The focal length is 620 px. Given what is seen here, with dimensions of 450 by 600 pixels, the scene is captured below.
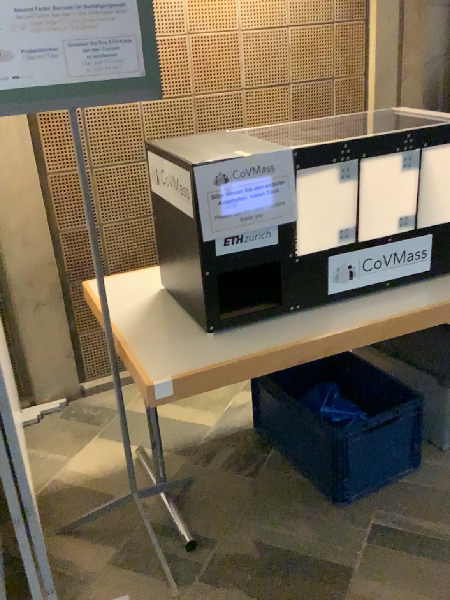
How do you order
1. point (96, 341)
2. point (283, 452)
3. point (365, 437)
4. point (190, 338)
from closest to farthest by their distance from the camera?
point (190, 338)
point (365, 437)
point (283, 452)
point (96, 341)

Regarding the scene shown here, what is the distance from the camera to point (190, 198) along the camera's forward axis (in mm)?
1723

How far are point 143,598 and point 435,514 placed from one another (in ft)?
3.33

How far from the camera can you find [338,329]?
1865 millimetres

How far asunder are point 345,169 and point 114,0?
790 mm

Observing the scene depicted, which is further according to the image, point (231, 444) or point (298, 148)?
point (231, 444)

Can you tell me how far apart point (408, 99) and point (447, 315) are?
321 cm

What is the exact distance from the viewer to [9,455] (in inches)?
62.1

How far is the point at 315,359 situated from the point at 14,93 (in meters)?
1.12

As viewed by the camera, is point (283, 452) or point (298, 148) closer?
point (298, 148)

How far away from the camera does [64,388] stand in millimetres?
3009

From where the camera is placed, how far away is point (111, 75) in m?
1.63

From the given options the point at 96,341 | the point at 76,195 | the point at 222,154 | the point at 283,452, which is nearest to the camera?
the point at 222,154

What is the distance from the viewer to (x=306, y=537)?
208 cm

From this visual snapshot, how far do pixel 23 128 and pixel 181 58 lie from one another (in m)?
0.76

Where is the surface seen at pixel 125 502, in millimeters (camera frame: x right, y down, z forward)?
(-348, 711, 2204)

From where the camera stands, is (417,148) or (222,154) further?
(417,148)

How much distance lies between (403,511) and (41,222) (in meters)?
1.83

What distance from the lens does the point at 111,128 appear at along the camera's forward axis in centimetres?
270

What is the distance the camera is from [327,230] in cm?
191

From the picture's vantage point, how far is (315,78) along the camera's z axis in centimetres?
303

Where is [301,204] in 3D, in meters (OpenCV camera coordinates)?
(0.23, -0.28, 1.84)

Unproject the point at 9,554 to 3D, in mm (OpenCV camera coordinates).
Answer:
(-700, 827, 2042)
